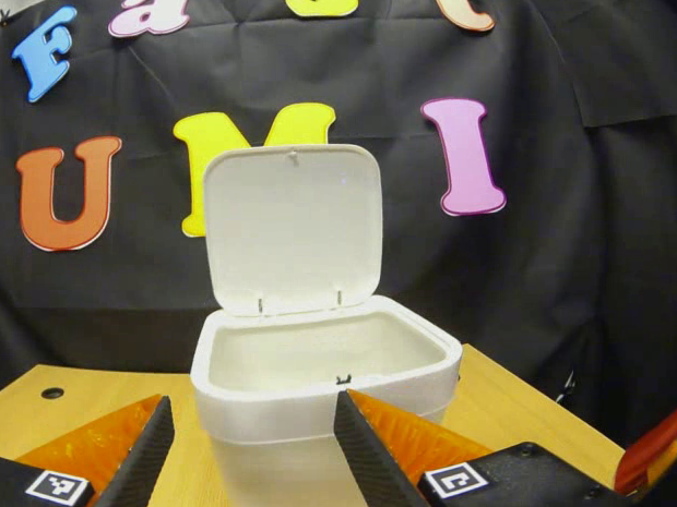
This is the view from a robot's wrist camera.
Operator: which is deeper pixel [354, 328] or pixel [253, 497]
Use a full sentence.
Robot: As for pixel [354, 328] and pixel [253, 497], the farther away is pixel [354, 328].
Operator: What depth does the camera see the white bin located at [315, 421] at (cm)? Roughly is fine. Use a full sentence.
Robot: The white bin located at [315, 421] sits 18 centimeters from the camera.
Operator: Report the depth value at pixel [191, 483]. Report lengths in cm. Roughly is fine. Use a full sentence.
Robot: The z-distance from the camera to pixel [191, 483] is 33 centimeters.
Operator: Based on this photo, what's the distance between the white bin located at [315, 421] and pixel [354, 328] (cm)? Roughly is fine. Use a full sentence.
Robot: The real-world distance between the white bin located at [315, 421] and pixel [354, 328] is approximately 18 centimeters.
